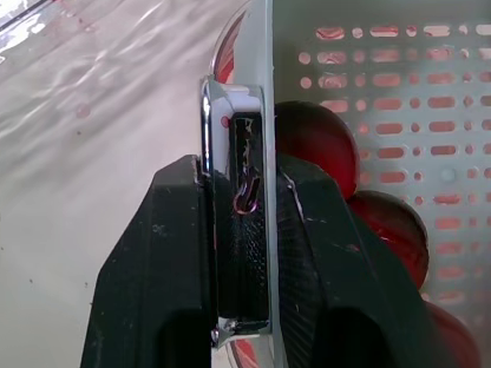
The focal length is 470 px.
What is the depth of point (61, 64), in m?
0.217
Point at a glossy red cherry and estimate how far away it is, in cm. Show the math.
Position in the image: (398, 225)
Opposite edges: (367, 191), (427, 263)
Size in pixels = sqrt((427 - 367)^2 + (263 - 191)^2) = 94 px
Physical size ≈ 2.5 cm
Depth = focal length * physical size / size in pixels = 470 * 2.5 / 94 = 12.5 cm
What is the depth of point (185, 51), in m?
0.225
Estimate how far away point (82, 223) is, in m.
0.209
